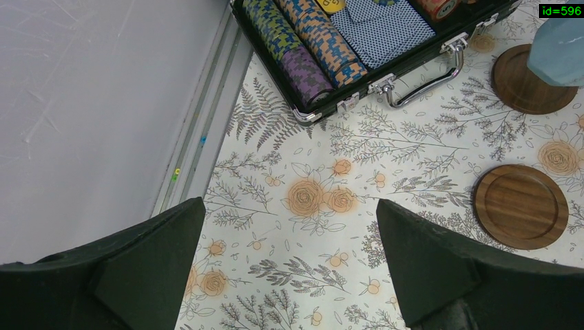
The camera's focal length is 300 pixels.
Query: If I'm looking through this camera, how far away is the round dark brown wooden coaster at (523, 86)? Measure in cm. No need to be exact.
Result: 34 cm.
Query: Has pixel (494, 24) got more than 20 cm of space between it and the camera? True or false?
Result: True.
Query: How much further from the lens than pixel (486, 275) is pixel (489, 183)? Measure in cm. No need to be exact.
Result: 25 cm.
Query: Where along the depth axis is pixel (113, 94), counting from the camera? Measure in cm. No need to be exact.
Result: 31 cm.
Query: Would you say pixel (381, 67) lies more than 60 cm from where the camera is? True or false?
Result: False.
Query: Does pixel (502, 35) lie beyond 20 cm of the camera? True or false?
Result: True.
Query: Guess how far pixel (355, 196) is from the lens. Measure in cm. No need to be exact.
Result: 34 cm.
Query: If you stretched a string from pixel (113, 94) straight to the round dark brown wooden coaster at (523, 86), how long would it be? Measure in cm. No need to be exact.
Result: 46 cm.
